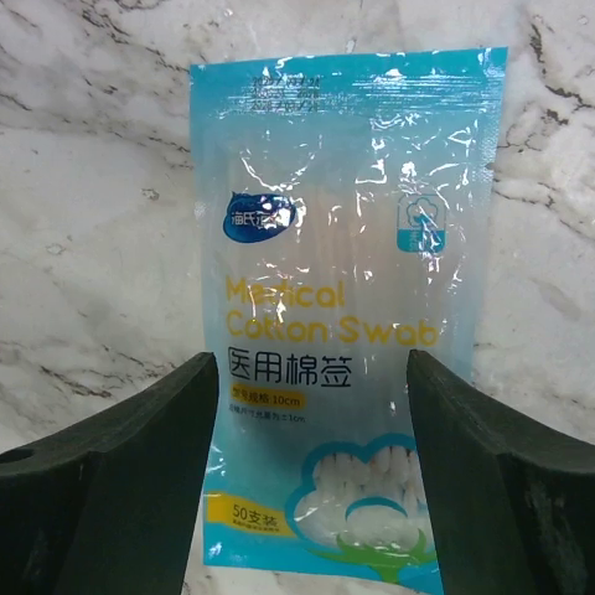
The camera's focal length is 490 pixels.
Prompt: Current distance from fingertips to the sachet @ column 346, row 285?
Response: I estimate 3 centimetres.

